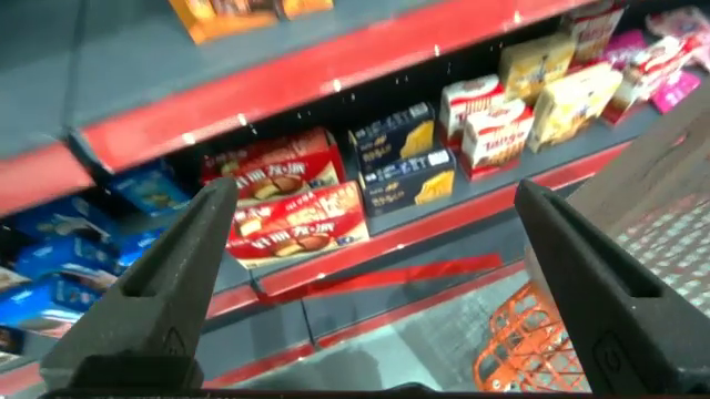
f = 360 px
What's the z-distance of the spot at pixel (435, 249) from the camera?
106.9 centimetres
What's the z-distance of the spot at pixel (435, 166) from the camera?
62.2 centimetres
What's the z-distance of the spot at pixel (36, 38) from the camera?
39.2 centimetres
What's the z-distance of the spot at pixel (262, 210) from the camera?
59.5 centimetres
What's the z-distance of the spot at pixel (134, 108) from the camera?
30.2 centimetres
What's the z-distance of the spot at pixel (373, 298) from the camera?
102.9 centimetres
